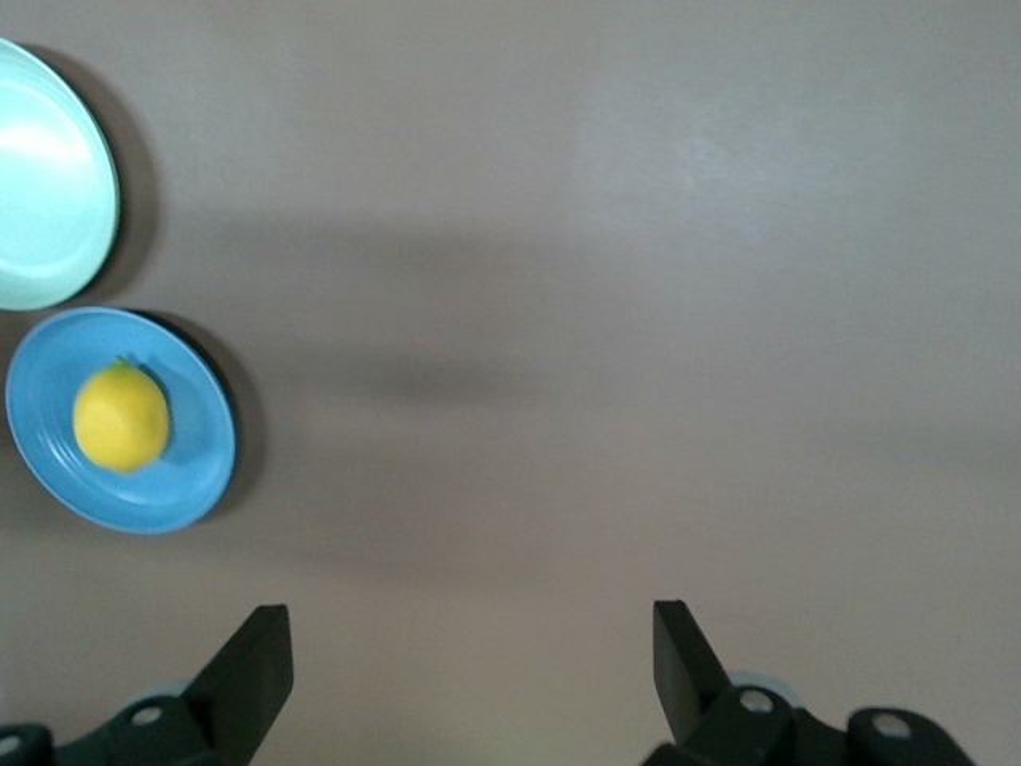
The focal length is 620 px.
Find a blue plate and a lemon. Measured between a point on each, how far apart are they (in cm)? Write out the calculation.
Blue plate: at (197, 479), depth ≈ 53.4 cm
Lemon: at (122, 415), depth ≈ 47.3 cm
Difference across the image ≈ 6.5 cm
Depth difference = 53.4 − 47.3 = 6.1 cm
Total distance = √(difference across the image² + depth difference²) = √(6.5² + 6.1²) = 8.9 cm
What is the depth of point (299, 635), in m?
0.580
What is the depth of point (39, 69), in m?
0.443
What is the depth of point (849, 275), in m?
0.436
